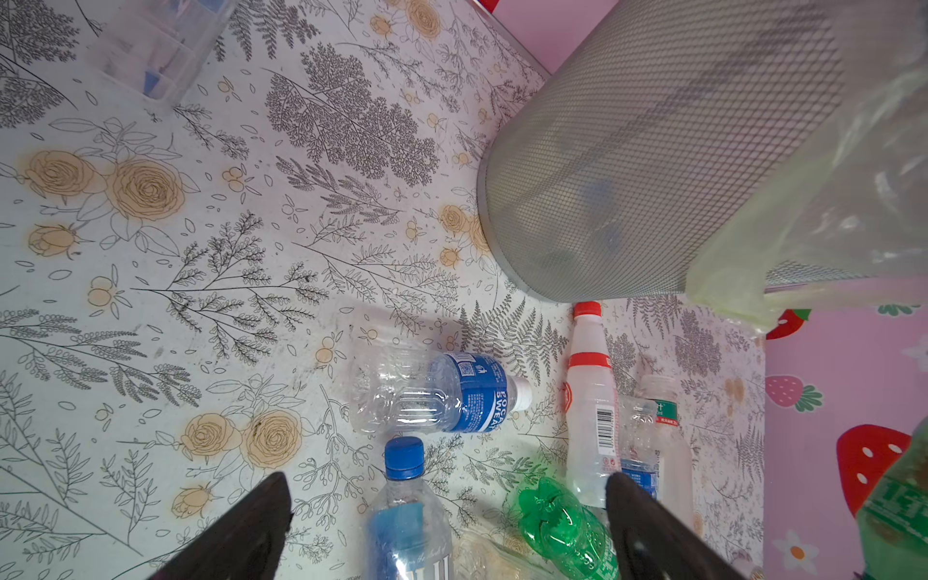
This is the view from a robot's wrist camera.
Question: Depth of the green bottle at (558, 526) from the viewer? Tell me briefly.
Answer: The camera is 29.8 centimetres from the green bottle at (558, 526).

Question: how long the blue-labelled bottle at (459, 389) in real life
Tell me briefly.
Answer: 16.1 centimetres, roughly.

